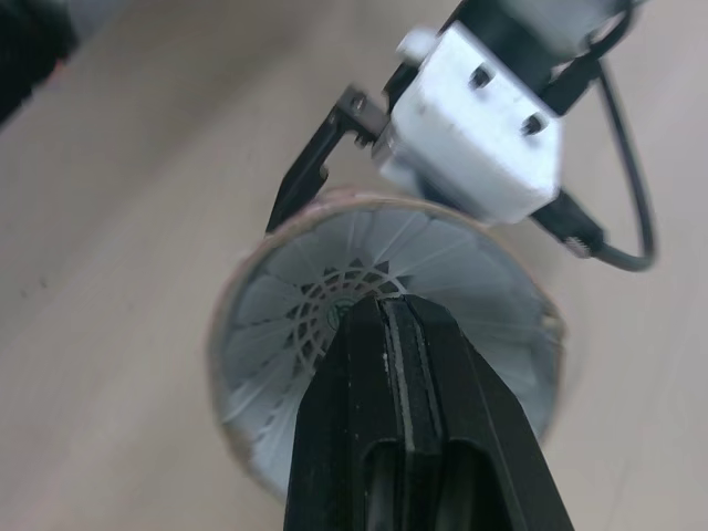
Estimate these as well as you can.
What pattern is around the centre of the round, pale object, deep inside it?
A ring-shaped lattice
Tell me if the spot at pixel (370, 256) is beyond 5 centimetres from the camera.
Yes.
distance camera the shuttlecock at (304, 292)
9.8 centimetres.
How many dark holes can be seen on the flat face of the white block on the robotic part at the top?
Two
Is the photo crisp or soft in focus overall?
Soft and a bit blurry
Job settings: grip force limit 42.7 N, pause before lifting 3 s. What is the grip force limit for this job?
42.7 N
